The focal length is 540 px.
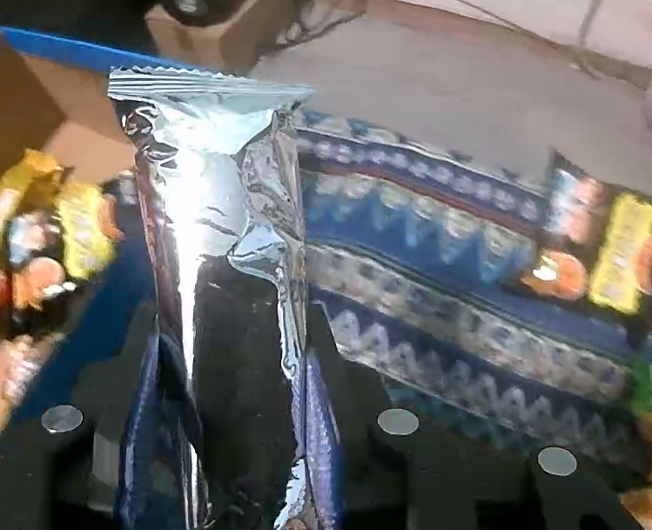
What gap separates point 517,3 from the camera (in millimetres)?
777

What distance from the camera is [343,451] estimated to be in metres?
0.081

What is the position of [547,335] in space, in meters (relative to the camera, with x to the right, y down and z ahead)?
(0.129, 0.044, 0.292)

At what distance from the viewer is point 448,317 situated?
298 mm

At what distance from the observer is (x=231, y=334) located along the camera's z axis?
10.6 cm

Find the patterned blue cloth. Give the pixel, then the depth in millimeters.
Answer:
[469, 336], 295 millimeters

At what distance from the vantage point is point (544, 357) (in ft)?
0.946

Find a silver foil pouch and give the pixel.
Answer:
(241, 345)

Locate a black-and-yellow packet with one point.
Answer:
(611, 251)

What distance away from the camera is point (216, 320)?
10.6 centimetres

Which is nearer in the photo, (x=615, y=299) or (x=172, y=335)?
(x=172, y=335)

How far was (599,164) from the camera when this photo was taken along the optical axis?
0.744 m

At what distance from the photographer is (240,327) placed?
106 mm

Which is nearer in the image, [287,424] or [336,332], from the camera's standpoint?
[287,424]

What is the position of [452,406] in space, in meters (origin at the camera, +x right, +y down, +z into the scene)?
(0.070, 0.078, 0.282)

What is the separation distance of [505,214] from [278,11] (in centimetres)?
74.6

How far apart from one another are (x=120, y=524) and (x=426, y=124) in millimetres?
807

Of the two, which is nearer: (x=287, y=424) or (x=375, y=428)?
(x=375, y=428)

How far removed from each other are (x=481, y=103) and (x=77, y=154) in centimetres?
64.0

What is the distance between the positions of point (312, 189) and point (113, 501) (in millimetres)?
290
